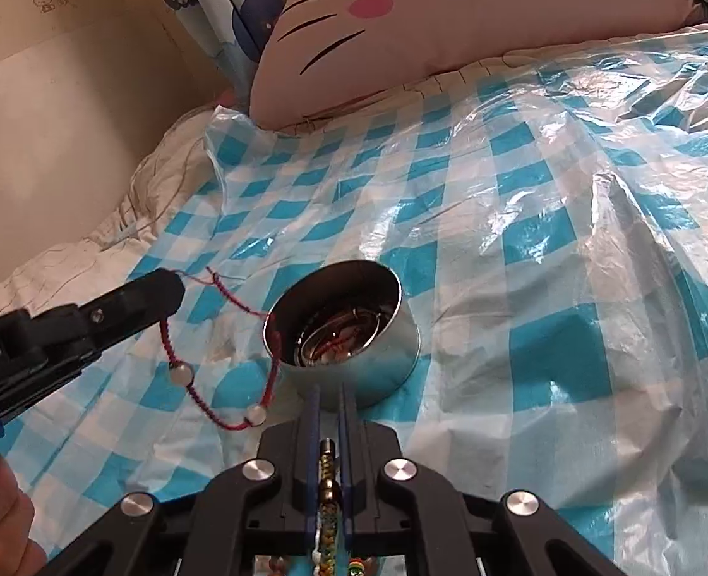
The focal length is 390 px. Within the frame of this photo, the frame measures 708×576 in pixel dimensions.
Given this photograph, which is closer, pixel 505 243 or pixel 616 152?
pixel 505 243

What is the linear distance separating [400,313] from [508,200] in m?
0.17

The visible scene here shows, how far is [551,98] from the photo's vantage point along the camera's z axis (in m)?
0.47

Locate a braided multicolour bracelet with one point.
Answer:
[330,534]

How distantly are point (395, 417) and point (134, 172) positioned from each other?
100.0 centimetres

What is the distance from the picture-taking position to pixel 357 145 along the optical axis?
2.209 ft

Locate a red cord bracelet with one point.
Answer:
[213, 376]

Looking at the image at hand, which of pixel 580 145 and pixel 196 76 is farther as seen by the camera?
pixel 196 76

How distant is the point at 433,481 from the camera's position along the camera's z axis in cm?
7.5

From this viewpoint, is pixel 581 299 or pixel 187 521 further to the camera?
pixel 581 299

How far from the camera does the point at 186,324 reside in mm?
399

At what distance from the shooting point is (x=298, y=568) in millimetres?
160

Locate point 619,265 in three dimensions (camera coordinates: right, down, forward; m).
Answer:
(0.163, -0.015, 0.197)

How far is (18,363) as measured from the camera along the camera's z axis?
81mm

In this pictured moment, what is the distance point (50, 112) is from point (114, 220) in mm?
359

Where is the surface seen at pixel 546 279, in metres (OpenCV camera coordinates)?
(0.121, -0.006, 0.225)

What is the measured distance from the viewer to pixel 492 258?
0.893 ft

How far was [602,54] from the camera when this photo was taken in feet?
1.62

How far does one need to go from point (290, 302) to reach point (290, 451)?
205 mm
